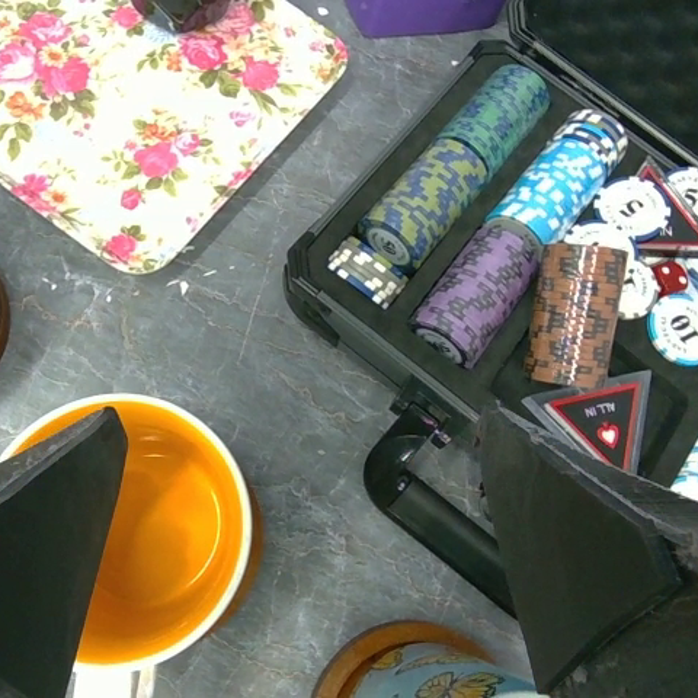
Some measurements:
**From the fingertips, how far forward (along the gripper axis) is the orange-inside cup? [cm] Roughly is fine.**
3 cm

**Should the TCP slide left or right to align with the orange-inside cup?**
left

